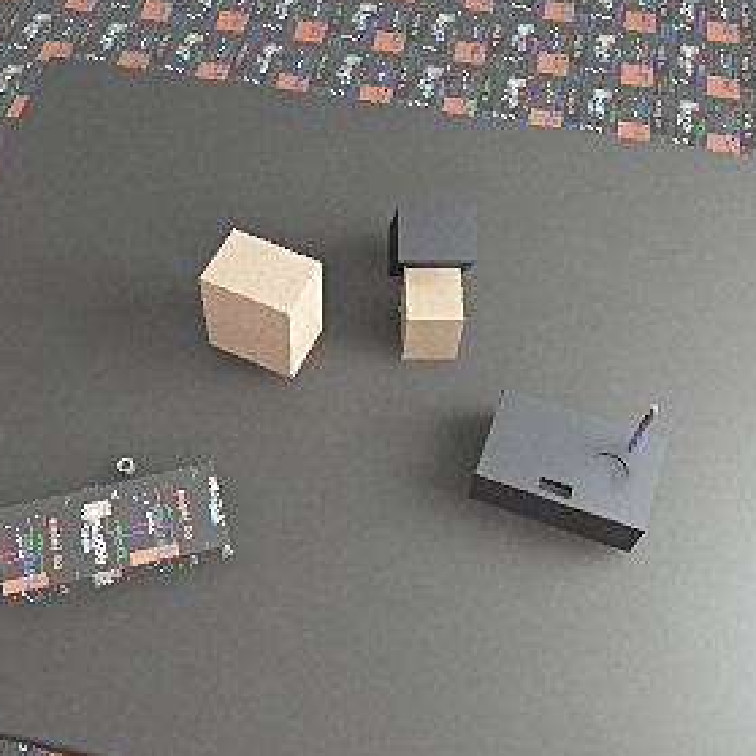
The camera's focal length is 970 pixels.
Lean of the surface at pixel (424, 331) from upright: 3°
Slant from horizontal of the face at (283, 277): 0°
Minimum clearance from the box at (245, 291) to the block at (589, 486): 175 millimeters
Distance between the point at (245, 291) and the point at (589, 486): 315 millimeters
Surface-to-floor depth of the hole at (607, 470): 4 millimeters
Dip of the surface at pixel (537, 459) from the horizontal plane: 0°
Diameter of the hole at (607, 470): 31 millimeters
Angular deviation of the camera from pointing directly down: 32°
